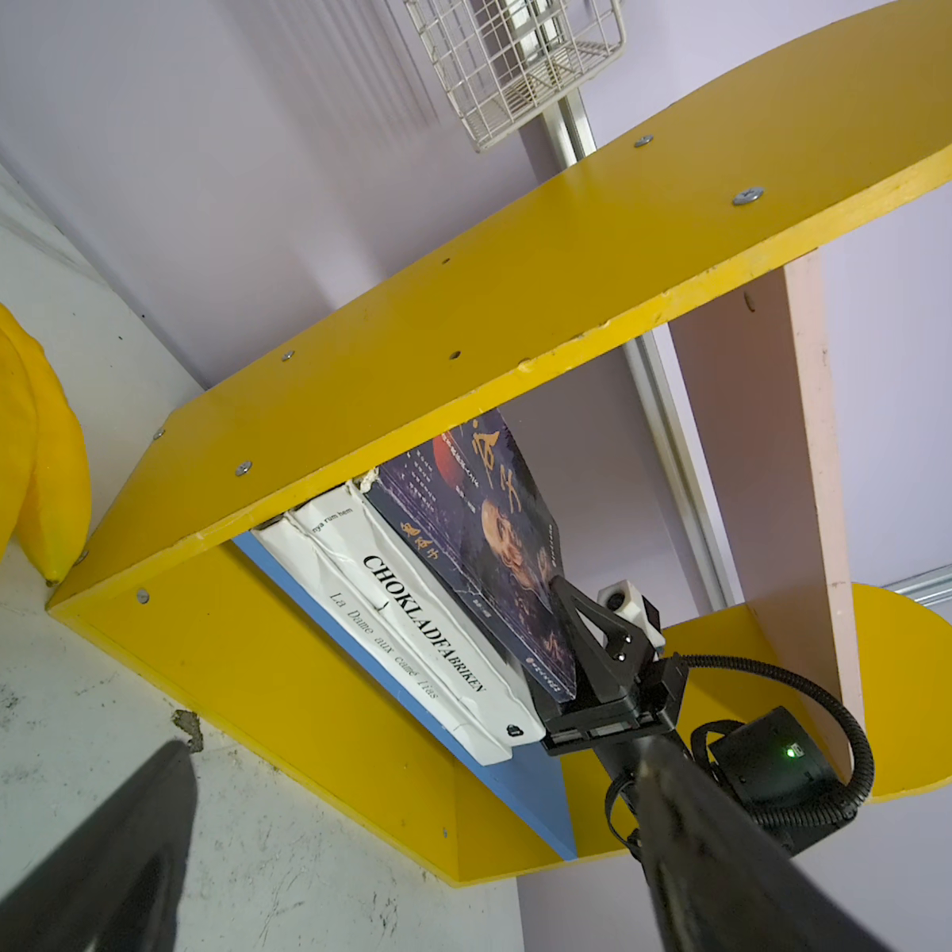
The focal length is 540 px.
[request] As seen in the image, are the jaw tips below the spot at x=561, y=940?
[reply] No.
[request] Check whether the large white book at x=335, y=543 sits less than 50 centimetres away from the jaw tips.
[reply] Yes.
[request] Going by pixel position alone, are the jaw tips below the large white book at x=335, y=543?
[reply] Yes.
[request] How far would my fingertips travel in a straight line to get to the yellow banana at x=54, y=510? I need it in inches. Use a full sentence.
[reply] The distance from the fingertips to the yellow banana at x=54, y=510 is 11 inches.
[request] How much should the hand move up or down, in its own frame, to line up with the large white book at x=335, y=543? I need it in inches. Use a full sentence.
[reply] The TCP, moving up or down in the end effector's frame to center on the large white book at x=335, y=543, needs to go 3 inches down.
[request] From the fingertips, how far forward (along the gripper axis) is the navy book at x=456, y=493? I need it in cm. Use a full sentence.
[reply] The remaining forward travel before the fingers are even with the navy book at x=456, y=493 is 22 centimetres.
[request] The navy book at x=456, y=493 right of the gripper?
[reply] Yes.
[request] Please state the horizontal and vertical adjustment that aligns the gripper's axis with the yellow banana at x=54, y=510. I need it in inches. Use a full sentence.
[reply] The sideways and vertical offset from the gripper's axis to the yellow banana at x=54, y=510 is 8 inches left and 2 inches down.
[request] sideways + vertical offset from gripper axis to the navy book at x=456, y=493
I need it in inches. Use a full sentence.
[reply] The in-plane displacement from the gripper axis to the navy book at x=456, y=493 amounts to 1 inch right and 3 inches down.
